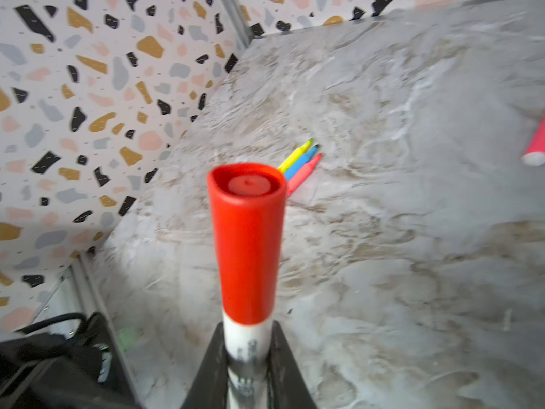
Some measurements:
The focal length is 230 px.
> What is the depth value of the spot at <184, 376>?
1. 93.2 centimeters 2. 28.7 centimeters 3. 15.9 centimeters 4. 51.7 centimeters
2. 28.7 centimeters
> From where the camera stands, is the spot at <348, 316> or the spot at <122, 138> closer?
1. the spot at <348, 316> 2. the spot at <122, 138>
1. the spot at <348, 316>
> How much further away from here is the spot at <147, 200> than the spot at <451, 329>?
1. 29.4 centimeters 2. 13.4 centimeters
1. 29.4 centimeters
